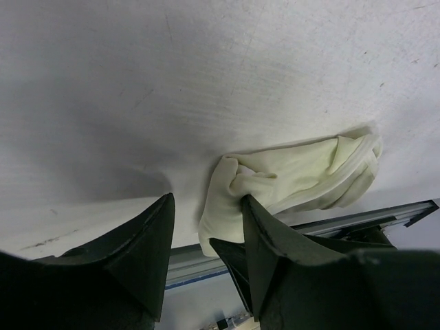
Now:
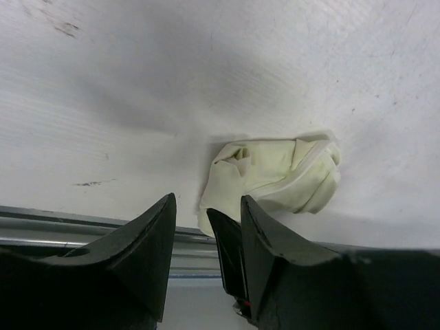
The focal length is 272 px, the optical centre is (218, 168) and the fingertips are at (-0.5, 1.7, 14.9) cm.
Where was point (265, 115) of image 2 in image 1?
[267, 116]
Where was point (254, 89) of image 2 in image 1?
[247, 87]
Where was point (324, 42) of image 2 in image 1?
[350, 0]
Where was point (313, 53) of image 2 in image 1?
[333, 19]
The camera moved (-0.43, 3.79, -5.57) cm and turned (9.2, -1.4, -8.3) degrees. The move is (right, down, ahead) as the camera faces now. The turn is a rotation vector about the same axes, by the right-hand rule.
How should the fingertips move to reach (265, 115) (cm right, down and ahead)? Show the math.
In image 1: (267, 116)
Lens distortion: small
Corrected for the turn = (267, 116) rotated by (-9.2, 1.4, 8.3) degrees = (277, 168)
Disparity in y = 168 - 115 = 53 px
Pixels from centre = 168 - 168 = 0 px
Depth = (focal length * move down - pixels from centre * move ahead) / disparity = (272 * 3.79 - 0 * (-5.57)) / 53 = (1030.88 - 0) / 53 = 1030.88 / 53 = 19.5 cm
Right of the camera = (x - centre x) * depth / focal length = (265 - 218) * 19.5 / 272 = 3.4 cm
Down from the camera = (y - centre y) * depth / focal length = (115 - 168) * 19.5 / 272 = -3.8 cm
Offset = (right, down, depth) - fingertips = (3.4, -3.8, 19.5) - (-0.5, 1.7, 14.9) = (3.9, -5.5, 4.6) cm
Would the fingertips close on that exact spot? no
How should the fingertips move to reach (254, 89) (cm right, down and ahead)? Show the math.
In image 1: (247, 87)
Lens distortion: small
Corrected for the turn = (247, 87) rotated by (-9.2, 1.4, 8.3) degrees = (261, 138)
Disparity in y = 138 - 89 = 49 px
Pixels from centre = 138 - 168 = -30 px
Depth = (focal length * move down - pixels from centre * move ahead) / disparity = (272 * 3.79 - (-30) * (-5.57)) / 49 = (1030.88 - 167.1) / 49 = 863.78 / 49 = 17.6 cm
Right of the camera = (x - centre x) * depth / focal length = (254 - 218) * 17.6 / 272 = 2.3 cm
Down from the camera = (y - centre y) * depth / focal length = (89 - 168) * 17.6 / 272 = -5.1 cm
Offset = (right, down, depth) - fingertips = (2.3, -5.1, 17.6) - (-0.5, 1.7, 14.9) = (2.8, -6.8, 2.7) cm
Would the fingertips close on that exact spot? no
